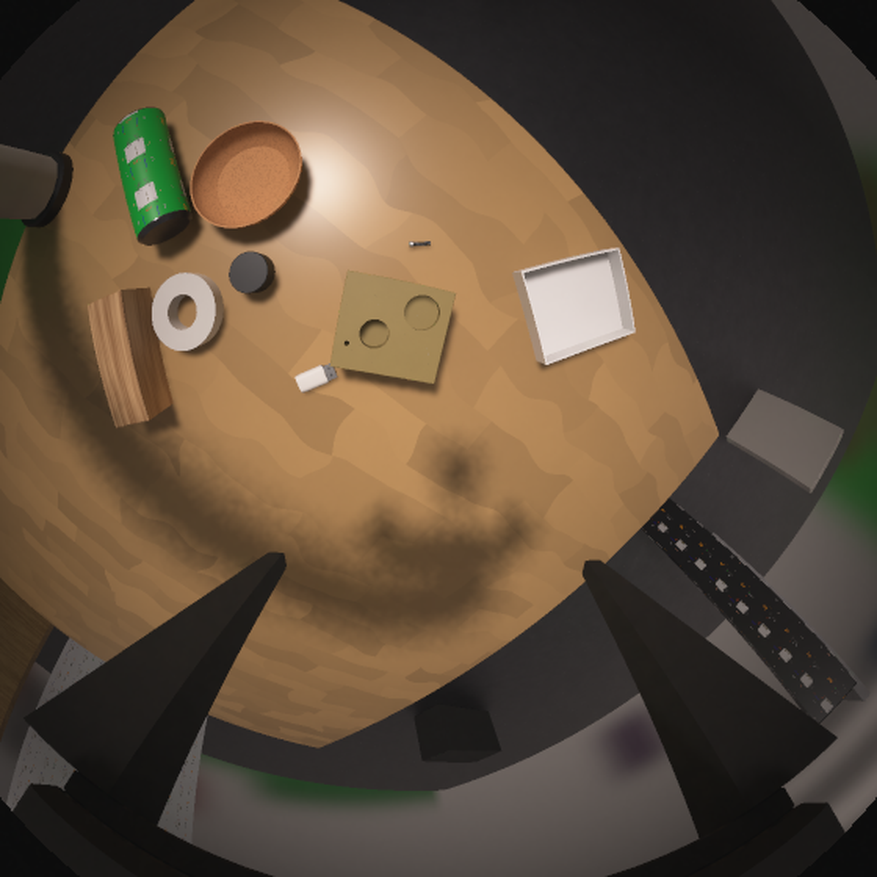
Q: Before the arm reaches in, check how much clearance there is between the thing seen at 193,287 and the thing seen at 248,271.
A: Roughly 2.0 cm.
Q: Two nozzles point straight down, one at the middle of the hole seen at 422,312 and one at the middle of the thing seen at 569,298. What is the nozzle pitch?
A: Roughly 16.0 cm.
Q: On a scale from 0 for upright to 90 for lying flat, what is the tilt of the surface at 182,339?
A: Roughly 89 deg.
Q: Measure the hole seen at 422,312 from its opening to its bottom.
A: Roughly 0.7 cm.
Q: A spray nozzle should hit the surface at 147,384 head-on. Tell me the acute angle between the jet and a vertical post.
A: Roughly 89 deg.
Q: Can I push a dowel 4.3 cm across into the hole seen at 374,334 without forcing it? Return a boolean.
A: False
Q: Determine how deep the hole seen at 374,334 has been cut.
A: Roughly 1.3 cm.
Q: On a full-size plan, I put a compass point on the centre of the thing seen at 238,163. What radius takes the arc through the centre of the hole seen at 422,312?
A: Roughly 19.3 cm.
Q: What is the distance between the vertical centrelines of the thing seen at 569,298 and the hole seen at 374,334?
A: Roughly 19.8 cm.
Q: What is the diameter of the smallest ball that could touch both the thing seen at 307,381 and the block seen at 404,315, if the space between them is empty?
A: Roughly 0.6 cm.
